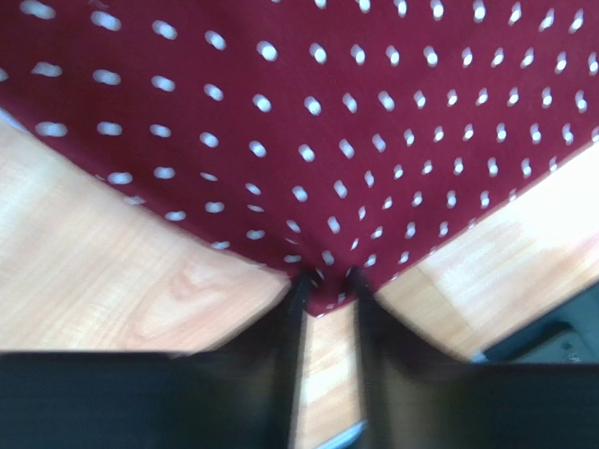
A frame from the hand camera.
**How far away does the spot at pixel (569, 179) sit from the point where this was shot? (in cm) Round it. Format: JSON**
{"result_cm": 17}

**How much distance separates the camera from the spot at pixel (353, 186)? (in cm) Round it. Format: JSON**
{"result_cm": 15}

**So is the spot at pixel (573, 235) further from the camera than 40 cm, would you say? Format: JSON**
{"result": false}

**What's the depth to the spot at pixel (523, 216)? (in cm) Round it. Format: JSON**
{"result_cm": 18}

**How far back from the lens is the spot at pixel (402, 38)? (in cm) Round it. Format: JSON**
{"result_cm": 12}

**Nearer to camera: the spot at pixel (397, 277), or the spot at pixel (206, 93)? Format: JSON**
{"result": "spot at pixel (206, 93)"}

